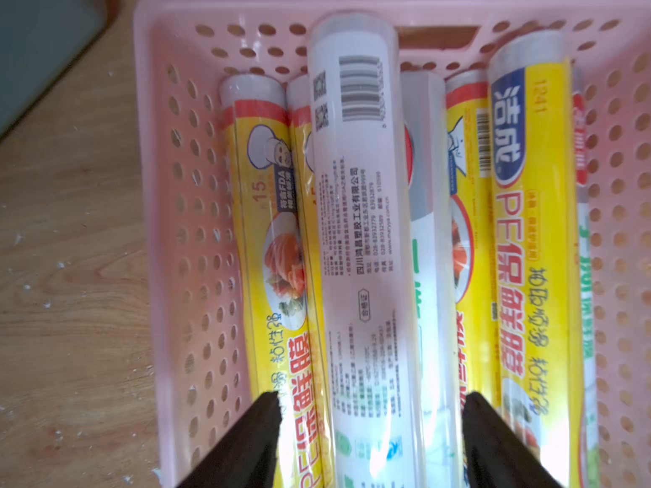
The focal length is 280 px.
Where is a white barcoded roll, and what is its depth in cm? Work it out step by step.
Location: (362, 220)
Opposite edges: (320, 262), (411, 256)
Span in pixels = √((411 - 320)² + (262 - 256)²) = 91 px
Actual span ≈ 4.3 cm
Depth = focal length × actual span / span in pixels = 280 × 4.3 / 91 = 13.2 cm
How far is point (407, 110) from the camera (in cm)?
15.8
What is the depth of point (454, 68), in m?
0.17
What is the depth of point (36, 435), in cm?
19.9
